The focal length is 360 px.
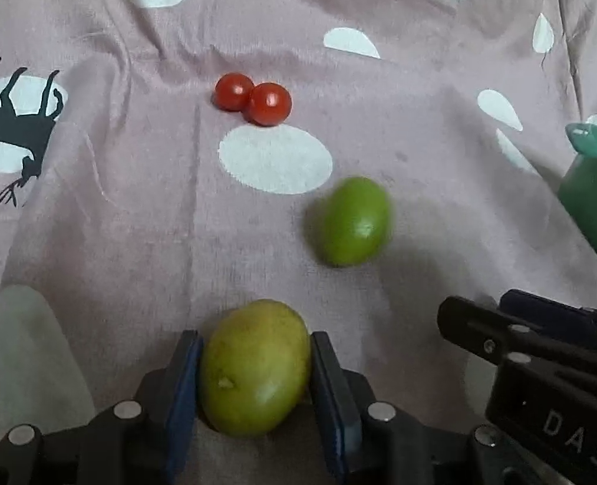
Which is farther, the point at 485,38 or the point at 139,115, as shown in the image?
the point at 485,38

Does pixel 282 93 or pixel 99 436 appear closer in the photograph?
pixel 99 436

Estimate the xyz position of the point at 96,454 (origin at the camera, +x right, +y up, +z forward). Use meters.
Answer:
(-0.040, -0.043, 0.056)

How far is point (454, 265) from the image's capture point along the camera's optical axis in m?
0.180

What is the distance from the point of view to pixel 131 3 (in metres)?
0.199

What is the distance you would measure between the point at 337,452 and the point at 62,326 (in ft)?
0.308

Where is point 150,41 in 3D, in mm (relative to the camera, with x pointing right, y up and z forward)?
(-101, 146, 215)

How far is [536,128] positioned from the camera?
38.1cm

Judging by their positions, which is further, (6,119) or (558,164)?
(558,164)

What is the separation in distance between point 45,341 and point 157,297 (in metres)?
0.050

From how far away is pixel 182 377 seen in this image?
88 mm

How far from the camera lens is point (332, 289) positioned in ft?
0.507

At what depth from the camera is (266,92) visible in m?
0.215

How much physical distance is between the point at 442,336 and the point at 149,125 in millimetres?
202

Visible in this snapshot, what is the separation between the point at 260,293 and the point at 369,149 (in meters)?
0.139

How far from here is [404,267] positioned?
171 millimetres

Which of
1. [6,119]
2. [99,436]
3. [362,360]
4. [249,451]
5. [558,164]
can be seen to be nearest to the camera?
[99,436]

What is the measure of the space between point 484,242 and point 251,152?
14.9cm

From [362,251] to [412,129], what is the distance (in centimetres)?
14.9

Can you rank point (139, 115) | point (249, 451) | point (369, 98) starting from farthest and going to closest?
point (369, 98), point (139, 115), point (249, 451)

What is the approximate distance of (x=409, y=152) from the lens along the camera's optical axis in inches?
9.59

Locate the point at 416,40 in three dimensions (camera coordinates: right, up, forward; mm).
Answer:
(133, 216, 332)

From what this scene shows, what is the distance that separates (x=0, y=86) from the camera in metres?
0.150
